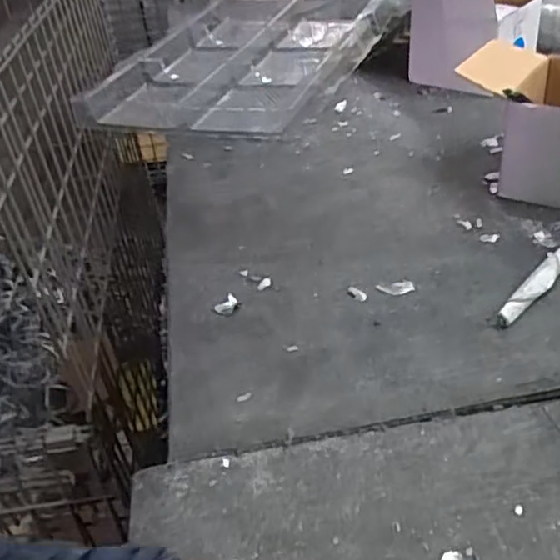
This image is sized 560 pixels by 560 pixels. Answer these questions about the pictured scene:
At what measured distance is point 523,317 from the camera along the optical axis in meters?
0.49

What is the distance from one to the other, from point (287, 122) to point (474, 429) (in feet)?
1.60

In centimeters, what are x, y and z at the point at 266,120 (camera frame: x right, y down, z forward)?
(-1.7, -19.7, 79.2)

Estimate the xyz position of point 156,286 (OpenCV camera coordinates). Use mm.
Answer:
(-283, 14, 1477)

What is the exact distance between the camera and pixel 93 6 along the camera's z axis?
4.764ft

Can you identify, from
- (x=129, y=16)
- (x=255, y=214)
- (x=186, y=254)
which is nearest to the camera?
(x=186, y=254)

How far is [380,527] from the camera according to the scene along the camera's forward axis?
37.0 centimetres

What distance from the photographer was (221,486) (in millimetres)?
402

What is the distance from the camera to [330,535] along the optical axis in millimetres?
368

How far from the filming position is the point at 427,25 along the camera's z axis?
84.2 cm

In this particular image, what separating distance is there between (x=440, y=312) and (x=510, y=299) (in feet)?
0.17

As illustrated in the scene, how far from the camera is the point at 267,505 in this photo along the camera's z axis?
1.277 ft

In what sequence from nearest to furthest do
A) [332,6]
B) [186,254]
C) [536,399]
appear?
[536,399]
[186,254]
[332,6]

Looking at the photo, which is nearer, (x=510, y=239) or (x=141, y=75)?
(x=510, y=239)

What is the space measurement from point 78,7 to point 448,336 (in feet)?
4.41

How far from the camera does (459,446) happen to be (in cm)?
40.9

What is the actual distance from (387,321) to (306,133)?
360mm

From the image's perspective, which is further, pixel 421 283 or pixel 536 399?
pixel 421 283

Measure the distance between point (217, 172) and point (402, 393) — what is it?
39.5cm

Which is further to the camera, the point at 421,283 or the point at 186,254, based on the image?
the point at 186,254

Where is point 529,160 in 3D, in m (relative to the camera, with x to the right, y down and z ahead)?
(0.231, -0.111, 0.593)

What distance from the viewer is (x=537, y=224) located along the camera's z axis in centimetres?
58.6

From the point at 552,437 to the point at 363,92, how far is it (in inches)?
23.02
